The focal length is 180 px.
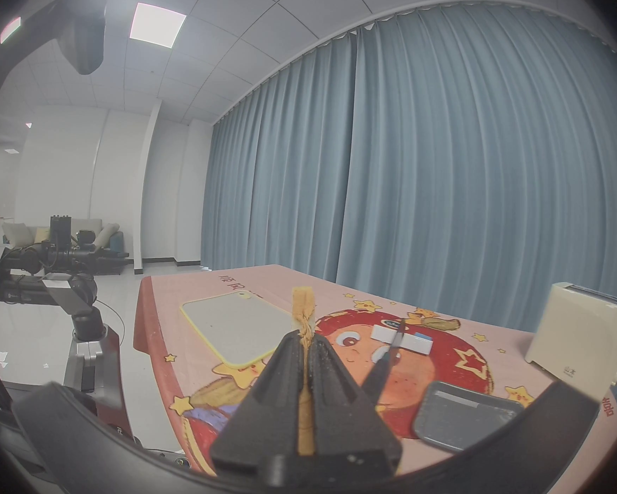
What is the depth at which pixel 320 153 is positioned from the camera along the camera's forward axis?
4.149 ft

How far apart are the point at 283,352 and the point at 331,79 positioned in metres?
1.86

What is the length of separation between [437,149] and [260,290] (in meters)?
1.10

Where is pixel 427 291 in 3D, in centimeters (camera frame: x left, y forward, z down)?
(-64.0, 87.1, 24.7)

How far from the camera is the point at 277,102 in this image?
5.541 feet

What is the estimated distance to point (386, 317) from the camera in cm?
42.7

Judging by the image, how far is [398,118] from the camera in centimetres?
93.6

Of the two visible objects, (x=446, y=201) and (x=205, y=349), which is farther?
(x=446, y=201)

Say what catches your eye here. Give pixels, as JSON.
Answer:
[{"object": "sofa", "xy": [106, 244]}]

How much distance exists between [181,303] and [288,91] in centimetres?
216.5

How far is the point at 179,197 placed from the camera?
9.367 feet

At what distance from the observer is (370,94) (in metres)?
1.01

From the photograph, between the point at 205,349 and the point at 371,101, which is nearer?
the point at 205,349

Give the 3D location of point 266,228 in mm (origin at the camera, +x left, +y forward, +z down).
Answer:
(423, 1789, -183)

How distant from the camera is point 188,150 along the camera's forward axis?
281.8cm

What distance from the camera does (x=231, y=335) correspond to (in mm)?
298

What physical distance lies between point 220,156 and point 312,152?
2111 millimetres

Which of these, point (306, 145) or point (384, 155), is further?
point (306, 145)
